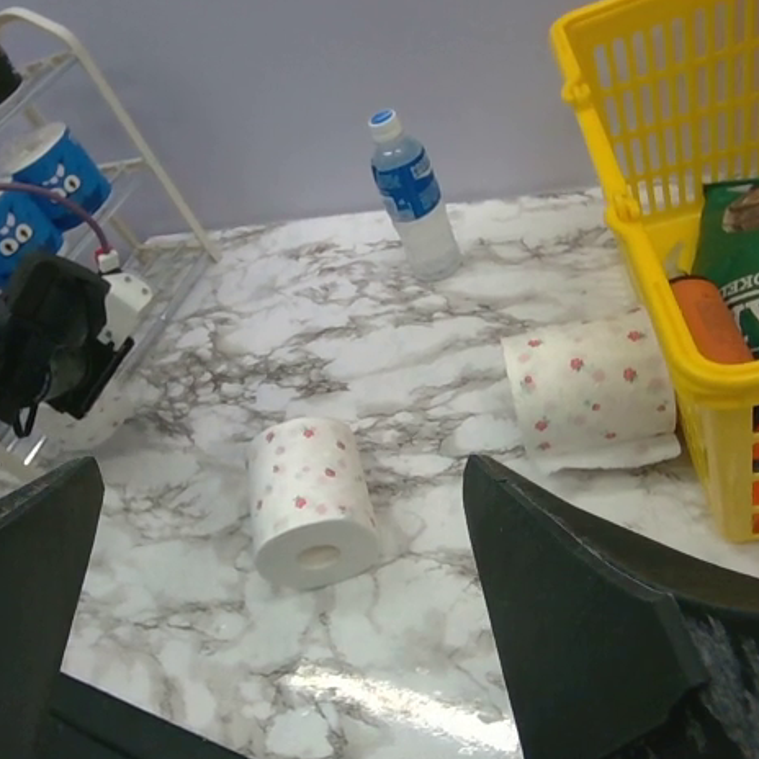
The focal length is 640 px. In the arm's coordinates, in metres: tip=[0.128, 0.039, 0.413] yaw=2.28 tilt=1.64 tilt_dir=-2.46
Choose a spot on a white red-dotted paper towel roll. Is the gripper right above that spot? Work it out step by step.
White red-dotted paper towel roll: pixel (316, 538)
Going straight down, the gripper lands: below the picture
Offset right in the picture ≈ -0.123 m
Offset up in the picture ≈ 0.190 m
Picture right, in the arm's axes = (cos(yaw), sin(yaw)) = (cos(2.28), sin(2.28)) = (-0.651, 0.759)
Picture up, in the arm's axes = (-sin(yaw), cos(yaw)) = (-0.759, -0.651)
Move = offset right × picture right + offset up × picture up = -0.123 × (-0.651, 0.759) + 0.190 × (-0.759, -0.651) = (-0.064, -0.217) m
Goal = tip + move = (0.128, 0.039) + (-0.064, -0.217) = (0.064, -0.178) m
Length of the move = √((-0.064)² + (-0.217)²) = 0.226 m
Lined up (within 0.02 m)? 0.226 ≥ 0.02, so no
